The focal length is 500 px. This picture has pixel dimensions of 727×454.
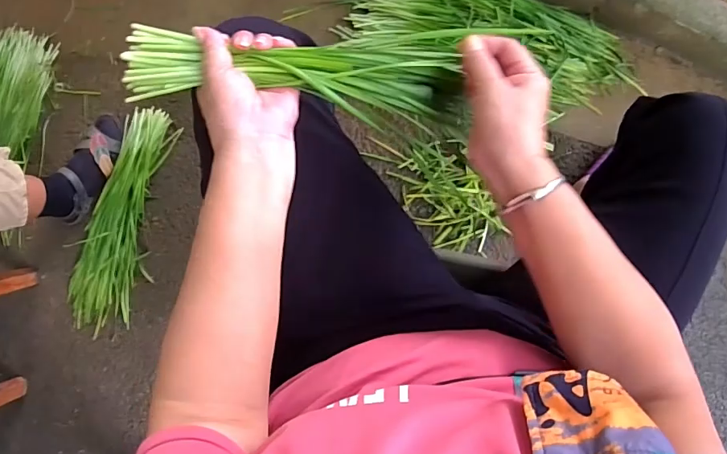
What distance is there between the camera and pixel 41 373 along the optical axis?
0.928m

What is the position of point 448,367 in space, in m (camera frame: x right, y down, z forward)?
(0.060, 0.095, 0.327)

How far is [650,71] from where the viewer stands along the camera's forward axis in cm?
82.7

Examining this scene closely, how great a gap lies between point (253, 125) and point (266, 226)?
72 millimetres

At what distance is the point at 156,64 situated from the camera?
1.162ft

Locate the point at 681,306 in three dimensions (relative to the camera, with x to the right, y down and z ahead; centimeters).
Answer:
(30.2, 6.4, 39.2)

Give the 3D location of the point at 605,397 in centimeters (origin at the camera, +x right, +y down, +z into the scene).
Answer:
(12.8, 8.4, 22.5)

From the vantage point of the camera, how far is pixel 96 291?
86.8 cm

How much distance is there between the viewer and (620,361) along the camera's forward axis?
287 millimetres

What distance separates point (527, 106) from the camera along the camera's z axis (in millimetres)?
324

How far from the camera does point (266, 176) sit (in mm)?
337

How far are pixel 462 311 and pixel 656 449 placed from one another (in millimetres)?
214

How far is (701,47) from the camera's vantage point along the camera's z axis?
71.9 centimetres

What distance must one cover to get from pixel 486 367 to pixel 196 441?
195mm

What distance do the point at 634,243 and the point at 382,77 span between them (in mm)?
256

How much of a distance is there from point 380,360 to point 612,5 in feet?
2.467

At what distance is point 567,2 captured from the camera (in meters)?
0.774
